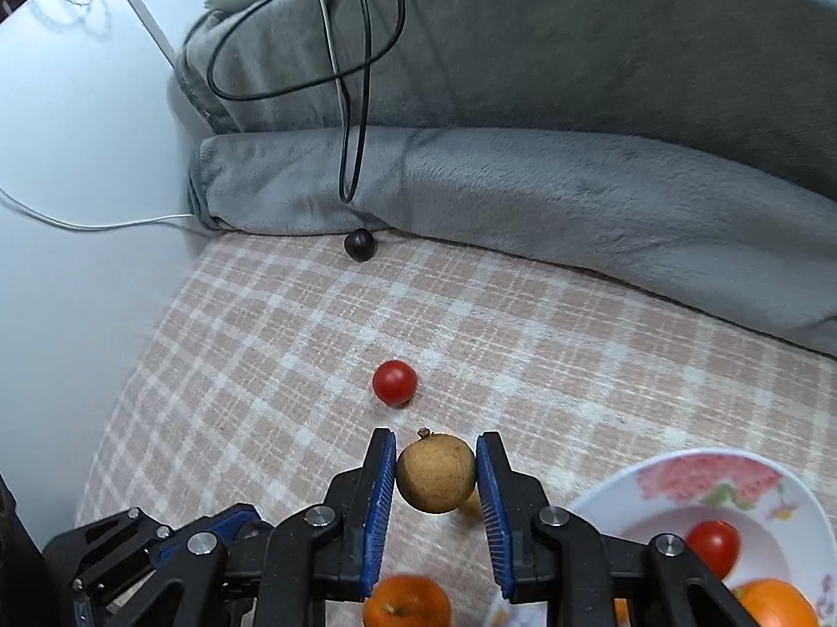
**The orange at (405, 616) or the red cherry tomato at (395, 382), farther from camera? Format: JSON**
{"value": "red cherry tomato"}

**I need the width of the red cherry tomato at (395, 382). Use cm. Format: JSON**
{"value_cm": 2.5}

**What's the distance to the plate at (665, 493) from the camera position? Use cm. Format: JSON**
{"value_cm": 13.7}

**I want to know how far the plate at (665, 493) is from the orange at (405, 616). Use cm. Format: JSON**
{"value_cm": 12.4}

